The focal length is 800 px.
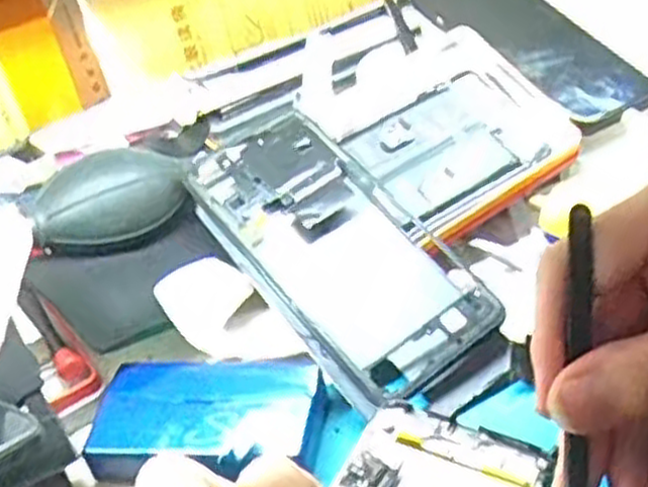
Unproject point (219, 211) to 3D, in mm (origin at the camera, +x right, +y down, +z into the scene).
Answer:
(-49, -15, 383)

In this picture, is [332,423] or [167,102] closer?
[332,423]

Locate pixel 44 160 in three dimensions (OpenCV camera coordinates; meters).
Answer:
(-0.136, -0.040, 0.397)

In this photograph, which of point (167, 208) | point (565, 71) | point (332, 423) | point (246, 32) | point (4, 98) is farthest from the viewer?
point (565, 71)

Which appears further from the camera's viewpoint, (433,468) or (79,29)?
(433,468)

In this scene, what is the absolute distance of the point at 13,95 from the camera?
0.816 feet

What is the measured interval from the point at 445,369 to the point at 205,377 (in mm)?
100

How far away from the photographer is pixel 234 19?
286 mm

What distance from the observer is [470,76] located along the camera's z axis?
435 millimetres

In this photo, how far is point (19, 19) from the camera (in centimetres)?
24.6

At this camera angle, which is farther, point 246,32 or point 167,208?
point 167,208

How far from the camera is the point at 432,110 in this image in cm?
42.1

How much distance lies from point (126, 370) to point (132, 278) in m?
0.04

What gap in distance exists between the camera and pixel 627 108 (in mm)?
430

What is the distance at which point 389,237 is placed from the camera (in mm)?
381

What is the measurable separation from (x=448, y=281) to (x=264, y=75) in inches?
6.92

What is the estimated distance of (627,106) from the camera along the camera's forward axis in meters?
0.43

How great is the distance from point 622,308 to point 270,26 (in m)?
0.16

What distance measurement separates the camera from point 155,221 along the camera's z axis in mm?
382

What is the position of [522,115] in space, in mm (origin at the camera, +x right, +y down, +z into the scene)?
(104, -67, 422)

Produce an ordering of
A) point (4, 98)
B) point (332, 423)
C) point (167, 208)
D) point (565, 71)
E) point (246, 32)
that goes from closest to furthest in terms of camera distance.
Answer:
point (4, 98) < point (246, 32) < point (332, 423) < point (167, 208) < point (565, 71)

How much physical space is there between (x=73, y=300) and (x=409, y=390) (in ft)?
0.50
